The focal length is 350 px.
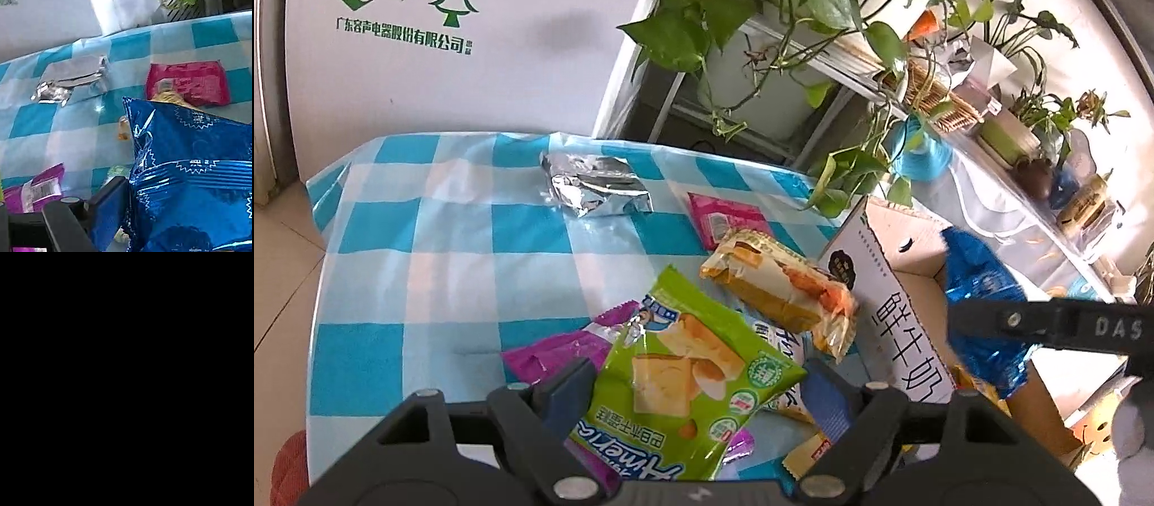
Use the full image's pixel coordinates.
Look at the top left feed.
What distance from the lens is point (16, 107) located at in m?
0.435

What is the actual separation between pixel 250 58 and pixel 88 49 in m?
0.222

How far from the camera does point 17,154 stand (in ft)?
1.237

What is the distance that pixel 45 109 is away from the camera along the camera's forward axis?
1.366 ft

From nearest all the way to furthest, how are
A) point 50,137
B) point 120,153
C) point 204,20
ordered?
1. point 120,153
2. point 50,137
3. point 204,20

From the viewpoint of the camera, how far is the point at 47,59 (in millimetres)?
492

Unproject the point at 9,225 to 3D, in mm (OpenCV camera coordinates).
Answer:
(-31, 26, 87)

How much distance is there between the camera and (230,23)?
17.42 inches

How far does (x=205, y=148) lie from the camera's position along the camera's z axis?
126 mm

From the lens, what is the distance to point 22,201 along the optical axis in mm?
295

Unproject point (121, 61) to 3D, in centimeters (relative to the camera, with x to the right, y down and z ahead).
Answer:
(-0.7, -8.1, 44.3)

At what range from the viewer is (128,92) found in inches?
15.65

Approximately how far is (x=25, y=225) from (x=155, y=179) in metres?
0.051

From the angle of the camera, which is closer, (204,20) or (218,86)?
(218,86)

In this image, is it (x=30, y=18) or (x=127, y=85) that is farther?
(x=30, y=18)

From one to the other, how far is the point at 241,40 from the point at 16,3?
348 mm

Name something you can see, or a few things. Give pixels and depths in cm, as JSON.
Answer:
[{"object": "blue bag", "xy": [209, 185], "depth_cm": 11.8}]

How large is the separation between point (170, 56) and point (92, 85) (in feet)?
0.344
